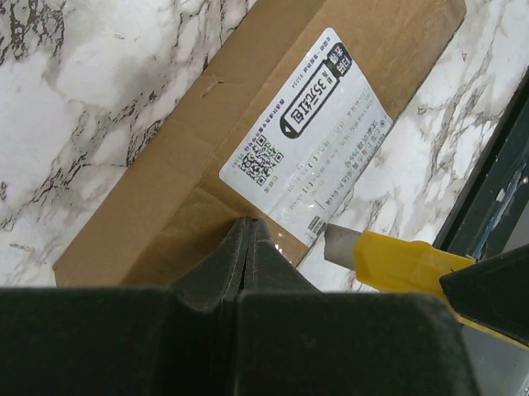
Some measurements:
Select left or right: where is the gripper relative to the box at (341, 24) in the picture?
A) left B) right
A
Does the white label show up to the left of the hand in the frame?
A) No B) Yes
A
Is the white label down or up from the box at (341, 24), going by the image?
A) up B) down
B
